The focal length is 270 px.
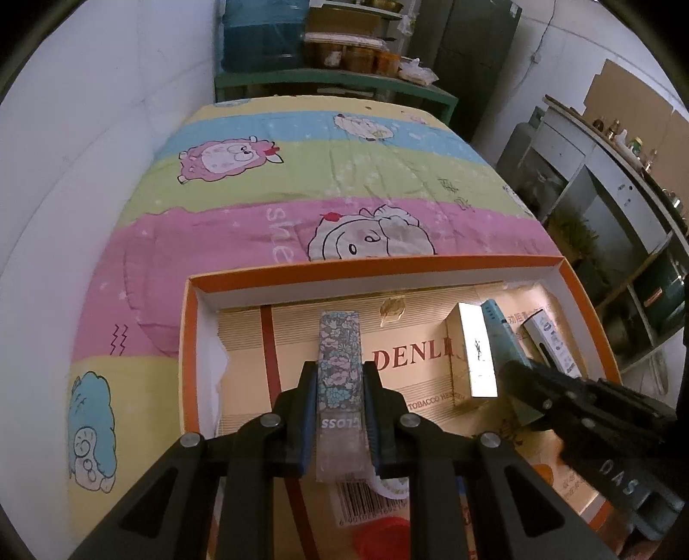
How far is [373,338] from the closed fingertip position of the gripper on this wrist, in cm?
2.7

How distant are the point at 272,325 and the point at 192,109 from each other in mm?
525

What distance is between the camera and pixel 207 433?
0.098 meters

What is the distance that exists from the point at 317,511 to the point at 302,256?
0.487 feet

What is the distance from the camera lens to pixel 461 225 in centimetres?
22.4

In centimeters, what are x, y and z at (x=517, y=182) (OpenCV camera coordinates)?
(98.5, -66.1, 112.7)

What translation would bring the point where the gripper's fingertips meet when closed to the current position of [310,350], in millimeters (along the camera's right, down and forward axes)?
(-16, -9, 6)

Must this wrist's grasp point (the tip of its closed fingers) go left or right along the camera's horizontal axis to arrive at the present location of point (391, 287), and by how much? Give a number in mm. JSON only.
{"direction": "right", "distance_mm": 31}

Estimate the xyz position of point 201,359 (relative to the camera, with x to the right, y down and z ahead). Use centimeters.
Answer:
(-6.8, 2.8, 11.3)

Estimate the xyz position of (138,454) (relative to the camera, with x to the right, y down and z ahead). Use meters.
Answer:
(-0.106, 0.081, 0.090)

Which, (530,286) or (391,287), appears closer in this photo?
(391,287)

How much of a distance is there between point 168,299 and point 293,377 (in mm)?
94

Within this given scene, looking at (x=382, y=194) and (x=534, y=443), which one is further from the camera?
(x=382, y=194)

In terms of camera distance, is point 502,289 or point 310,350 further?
point 502,289

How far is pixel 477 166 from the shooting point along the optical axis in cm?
32.7

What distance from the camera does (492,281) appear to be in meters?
0.182

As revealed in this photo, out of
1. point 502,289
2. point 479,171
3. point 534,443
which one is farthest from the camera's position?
point 479,171

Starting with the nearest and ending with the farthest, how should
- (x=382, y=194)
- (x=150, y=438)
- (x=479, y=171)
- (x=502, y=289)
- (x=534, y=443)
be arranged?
1. (x=150, y=438)
2. (x=534, y=443)
3. (x=502, y=289)
4. (x=382, y=194)
5. (x=479, y=171)

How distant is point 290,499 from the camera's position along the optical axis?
91 millimetres

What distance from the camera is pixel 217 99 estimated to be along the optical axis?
55.3 centimetres

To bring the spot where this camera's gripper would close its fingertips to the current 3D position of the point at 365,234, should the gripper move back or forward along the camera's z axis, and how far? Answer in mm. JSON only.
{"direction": "forward", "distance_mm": 60}

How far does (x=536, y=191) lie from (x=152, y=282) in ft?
5.319

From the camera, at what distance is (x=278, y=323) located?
142 millimetres

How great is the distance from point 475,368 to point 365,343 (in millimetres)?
62

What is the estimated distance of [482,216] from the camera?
0.798 feet

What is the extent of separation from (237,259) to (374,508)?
0.540 ft

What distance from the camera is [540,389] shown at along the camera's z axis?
0.100 meters
